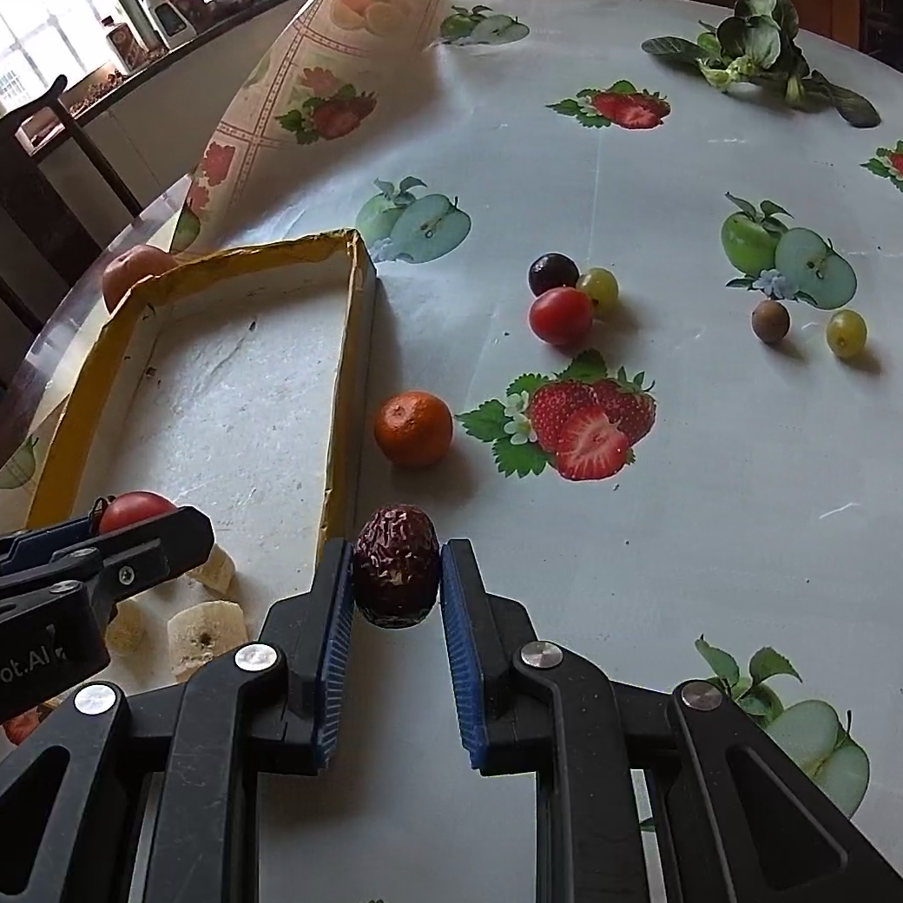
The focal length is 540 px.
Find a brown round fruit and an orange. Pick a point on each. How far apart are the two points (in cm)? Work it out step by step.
Brown round fruit: at (395, 570), depth: about 11.5 cm
Orange: at (414, 428), depth: about 23.4 cm
Gap across the image: about 3.0 cm
Depth gap = 23.4 - 11.5 = 11.9 cm
Total distance = sqrt(gap across the image^2 + depth gap^2) = sqrt(3.0^2 + 11.9^2) = 12.3 cm
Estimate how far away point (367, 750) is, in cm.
18.0
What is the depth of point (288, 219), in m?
0.413
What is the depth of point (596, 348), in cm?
26.1
